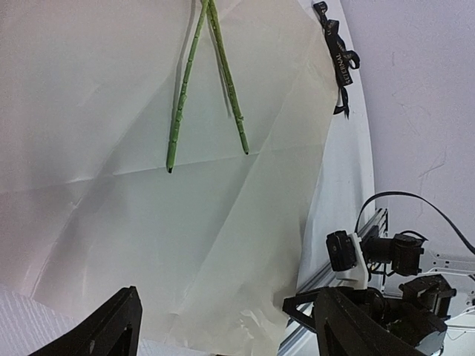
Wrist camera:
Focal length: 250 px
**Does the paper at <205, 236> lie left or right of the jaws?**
left

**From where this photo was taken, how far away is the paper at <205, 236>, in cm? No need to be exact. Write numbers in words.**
twenty-three centimetres

